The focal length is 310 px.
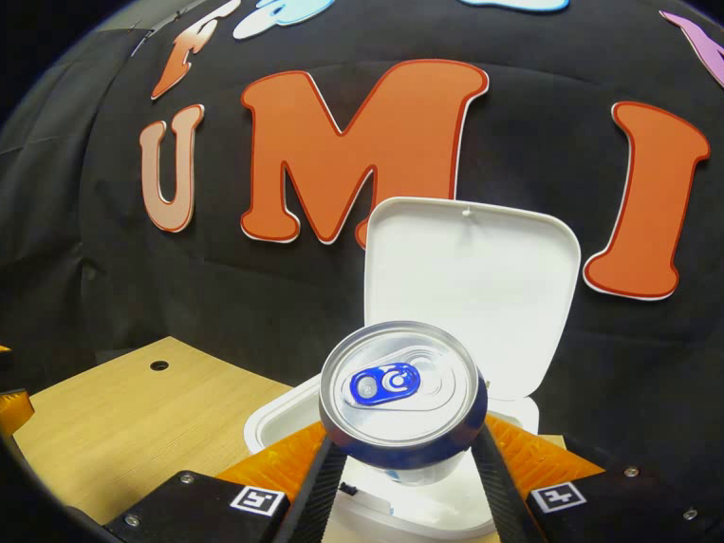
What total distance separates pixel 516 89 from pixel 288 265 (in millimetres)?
402

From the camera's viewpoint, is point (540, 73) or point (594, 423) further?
point (594, 423)

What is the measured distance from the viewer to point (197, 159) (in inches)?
17.48

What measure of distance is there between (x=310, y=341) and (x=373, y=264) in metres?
0.271

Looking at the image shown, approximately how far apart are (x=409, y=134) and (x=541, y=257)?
0.217 m

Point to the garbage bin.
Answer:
[401, 532]

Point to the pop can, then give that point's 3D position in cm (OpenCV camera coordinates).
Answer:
[402, 392], at (1.3, 4.7, 9.7)

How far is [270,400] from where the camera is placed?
20.91 inches

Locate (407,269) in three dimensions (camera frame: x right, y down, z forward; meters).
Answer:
(0.039, -0.002, 0.263)

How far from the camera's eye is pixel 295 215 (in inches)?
16.02

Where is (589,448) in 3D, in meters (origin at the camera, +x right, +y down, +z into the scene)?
(0.416, 0.378, 0.357)

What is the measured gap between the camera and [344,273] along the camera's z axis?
0.415m

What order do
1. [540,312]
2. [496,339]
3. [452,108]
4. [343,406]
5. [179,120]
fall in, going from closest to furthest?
[343,406] → [540,312] → [496,339] → [452,108] → [179,120]

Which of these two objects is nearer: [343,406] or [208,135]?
[343,406]

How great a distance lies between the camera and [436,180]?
321mm

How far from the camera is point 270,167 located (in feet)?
1.289

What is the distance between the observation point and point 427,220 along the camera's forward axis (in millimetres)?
239

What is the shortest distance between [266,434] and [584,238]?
382mm

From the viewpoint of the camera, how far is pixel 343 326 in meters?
0.453
